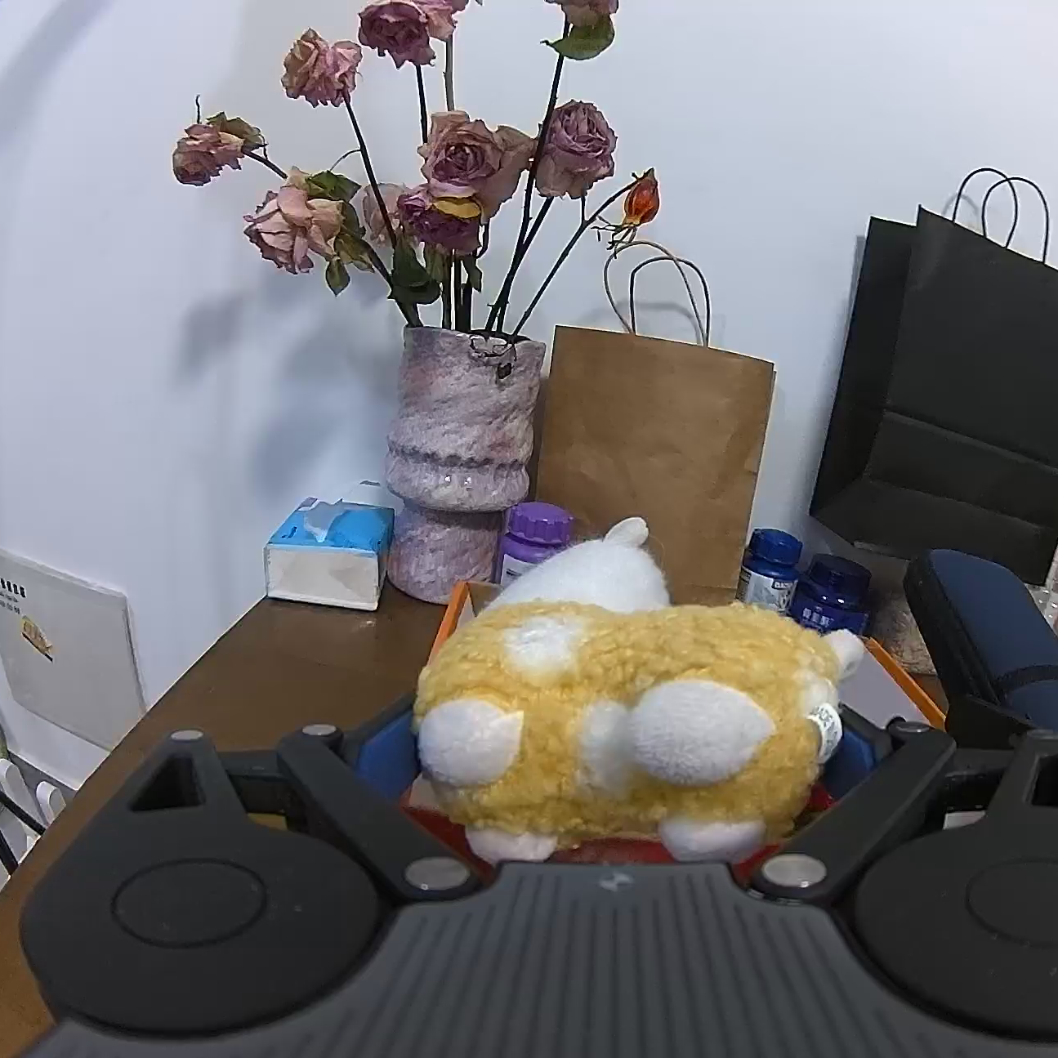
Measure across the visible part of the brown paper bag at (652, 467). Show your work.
Actual size ≈ 19.9 cm
Edges: (541, 447), (754, 486)
Size in the image = √((754 − 541)² + (486 − 447)²) = 217 px
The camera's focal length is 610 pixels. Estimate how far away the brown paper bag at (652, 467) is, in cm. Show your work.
Distance from the camera = focal length × actual size / size in the image = 610 × 19.9 / 217 = 55.9 cm
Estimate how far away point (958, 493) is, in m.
0.51
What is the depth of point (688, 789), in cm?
9.8
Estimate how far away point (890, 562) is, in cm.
58.7
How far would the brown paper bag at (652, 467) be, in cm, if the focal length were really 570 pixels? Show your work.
Distance from the camera = focal length × actual size / size in the image = 570 × 19.9 / 217 = 52.3 cm
